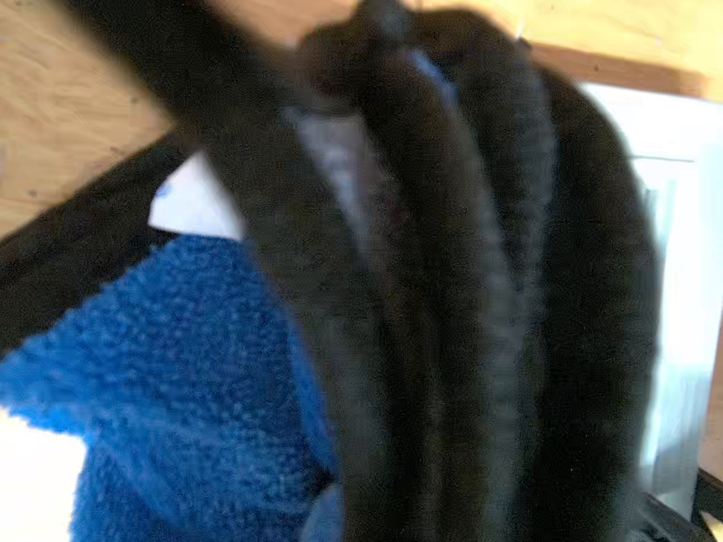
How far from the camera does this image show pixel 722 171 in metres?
0.135

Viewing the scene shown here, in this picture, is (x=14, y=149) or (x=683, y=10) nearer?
(x=14, y=149)

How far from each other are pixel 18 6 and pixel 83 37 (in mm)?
14

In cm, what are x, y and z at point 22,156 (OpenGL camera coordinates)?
(-8.3, 2.6, -9.1)

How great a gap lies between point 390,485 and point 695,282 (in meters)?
0.140

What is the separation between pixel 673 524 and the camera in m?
0.132

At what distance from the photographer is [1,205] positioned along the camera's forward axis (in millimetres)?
92

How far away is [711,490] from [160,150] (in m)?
0.212

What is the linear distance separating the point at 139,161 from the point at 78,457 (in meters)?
0.077

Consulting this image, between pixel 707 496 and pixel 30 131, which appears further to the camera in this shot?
pixel 707 496

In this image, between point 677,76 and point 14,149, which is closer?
point 14,149

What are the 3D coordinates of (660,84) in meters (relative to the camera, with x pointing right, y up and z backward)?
(0.105, 0.062, -0.134)

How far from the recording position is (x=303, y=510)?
0.080 meters

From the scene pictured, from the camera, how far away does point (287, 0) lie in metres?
0.100

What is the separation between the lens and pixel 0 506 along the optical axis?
0.344 feet

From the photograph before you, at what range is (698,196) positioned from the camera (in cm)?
13.4

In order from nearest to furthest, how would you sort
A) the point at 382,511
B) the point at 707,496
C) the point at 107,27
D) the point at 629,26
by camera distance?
the point at 382,511
the point at 107,27
the point at 629,26
the point at 707,496

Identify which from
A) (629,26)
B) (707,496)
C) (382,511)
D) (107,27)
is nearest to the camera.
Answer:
(382,511)

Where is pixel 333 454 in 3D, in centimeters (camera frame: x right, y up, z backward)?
(-0.5, -3.1, -7.1)

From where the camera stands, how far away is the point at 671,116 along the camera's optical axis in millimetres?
126

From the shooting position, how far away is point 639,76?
5.17 inches

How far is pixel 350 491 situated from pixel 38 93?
0.109m
